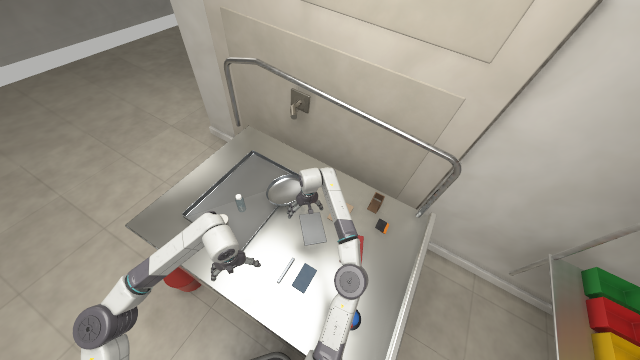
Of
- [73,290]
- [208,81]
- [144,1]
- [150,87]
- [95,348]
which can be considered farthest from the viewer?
[144,1]

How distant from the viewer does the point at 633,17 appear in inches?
32.00

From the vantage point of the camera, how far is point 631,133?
101.3 centimetres

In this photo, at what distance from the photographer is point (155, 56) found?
12.055 ft

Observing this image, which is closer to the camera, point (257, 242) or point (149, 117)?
point (257, 242)

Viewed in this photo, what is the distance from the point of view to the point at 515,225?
161.4 cm

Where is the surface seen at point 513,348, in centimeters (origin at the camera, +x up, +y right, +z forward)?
(-130.5, 149.9, 181.8)

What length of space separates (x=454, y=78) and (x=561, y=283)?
117.2cm

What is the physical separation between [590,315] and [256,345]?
1876 millimetres

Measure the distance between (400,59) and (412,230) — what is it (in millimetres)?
919

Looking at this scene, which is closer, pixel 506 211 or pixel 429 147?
pixel 429 147

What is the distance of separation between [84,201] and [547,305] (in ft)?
13.527

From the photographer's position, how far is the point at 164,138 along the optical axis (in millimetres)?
2692

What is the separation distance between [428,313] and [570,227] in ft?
3.691

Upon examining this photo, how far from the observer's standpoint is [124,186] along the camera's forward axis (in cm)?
227.2

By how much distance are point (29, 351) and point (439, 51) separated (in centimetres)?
298.1

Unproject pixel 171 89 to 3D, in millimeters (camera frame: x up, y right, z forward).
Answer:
(1247, -2046, 3234)

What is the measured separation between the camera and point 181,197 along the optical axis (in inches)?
50.75

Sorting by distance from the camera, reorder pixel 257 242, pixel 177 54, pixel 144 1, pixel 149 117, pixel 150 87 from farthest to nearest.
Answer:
pixel 144 1 > pixel 177 54 > pixel 150 87 > pixel 149 117 > pixel 257 242

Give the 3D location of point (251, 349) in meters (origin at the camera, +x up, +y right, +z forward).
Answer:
(-1.180, -0.477, 1.633)

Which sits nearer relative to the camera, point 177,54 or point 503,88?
point 503,88

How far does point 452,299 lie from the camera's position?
1.985m

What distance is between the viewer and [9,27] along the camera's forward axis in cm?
302.3
